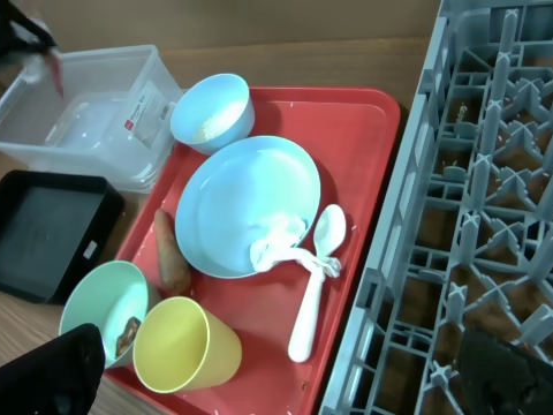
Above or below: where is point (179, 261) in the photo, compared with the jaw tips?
Point (179, 261) appears above the jaw tips in the photo.
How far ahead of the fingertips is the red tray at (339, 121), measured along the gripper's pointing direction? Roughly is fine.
Only counting the approach direction, the red tray at (339, 121) is forward of the fingertip plane by 0.40 m.
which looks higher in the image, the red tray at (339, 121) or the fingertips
In the image, the red tray at (339, 121) appears higher than the fingertips.
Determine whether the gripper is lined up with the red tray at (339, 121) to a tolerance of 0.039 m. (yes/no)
No.
